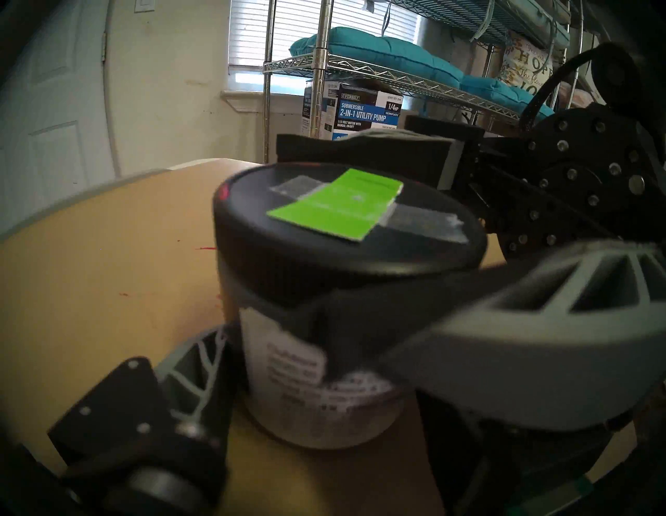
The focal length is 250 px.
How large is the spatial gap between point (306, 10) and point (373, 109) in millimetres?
624

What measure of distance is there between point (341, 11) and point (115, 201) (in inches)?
46.03

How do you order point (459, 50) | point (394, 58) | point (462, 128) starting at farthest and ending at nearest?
1. point (459, 50)
2. point (394, 58)
3. point (462, 128)

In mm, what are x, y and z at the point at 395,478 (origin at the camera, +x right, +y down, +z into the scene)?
(22, 76, 75)

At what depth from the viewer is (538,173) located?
98 millimetres

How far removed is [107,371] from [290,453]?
0.083 meters

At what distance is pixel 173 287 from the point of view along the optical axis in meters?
0.137

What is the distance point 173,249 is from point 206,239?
2.5 centimetres

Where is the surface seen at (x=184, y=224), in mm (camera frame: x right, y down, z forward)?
(-122, -27, 199)

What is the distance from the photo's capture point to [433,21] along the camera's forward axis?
999 millimetres

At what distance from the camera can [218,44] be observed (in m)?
0.721

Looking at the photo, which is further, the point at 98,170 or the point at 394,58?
the point at 98,170

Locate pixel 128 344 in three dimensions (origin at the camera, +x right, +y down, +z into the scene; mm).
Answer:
(-92, 40, 101)

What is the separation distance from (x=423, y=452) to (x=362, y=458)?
2.3cm

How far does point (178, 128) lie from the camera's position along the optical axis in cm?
80.8

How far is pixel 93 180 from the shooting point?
0.772 m

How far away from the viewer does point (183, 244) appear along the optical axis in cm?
17.6

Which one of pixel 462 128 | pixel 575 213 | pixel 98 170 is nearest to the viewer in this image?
pixel 575 213

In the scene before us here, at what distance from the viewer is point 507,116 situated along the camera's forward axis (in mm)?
839

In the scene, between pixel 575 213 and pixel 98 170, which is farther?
pixel 98 170

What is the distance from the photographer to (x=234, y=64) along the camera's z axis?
2.762ft

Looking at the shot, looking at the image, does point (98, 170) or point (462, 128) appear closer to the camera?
point (462, 128)

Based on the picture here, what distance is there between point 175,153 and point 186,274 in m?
0.930
